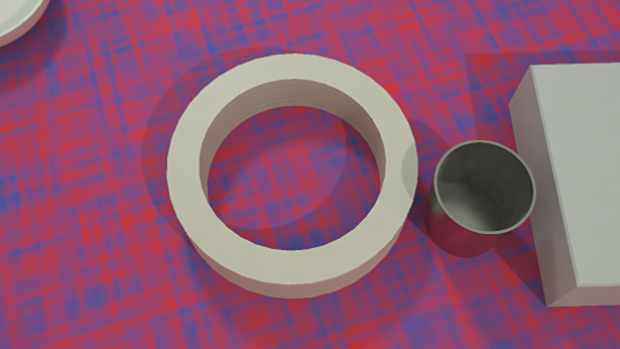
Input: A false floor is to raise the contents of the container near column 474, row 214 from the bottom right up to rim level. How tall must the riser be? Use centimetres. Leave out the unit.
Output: 3.5
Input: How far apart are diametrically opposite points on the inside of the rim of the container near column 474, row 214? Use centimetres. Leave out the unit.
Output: 3.5
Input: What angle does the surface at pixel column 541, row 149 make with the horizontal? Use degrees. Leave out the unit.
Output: 90
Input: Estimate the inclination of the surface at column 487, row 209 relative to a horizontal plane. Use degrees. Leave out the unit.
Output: 0
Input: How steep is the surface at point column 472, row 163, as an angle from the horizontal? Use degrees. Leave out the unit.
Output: 86
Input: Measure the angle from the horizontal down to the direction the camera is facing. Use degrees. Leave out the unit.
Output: 67
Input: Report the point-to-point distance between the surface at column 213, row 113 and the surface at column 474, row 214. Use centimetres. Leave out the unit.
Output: 11.7
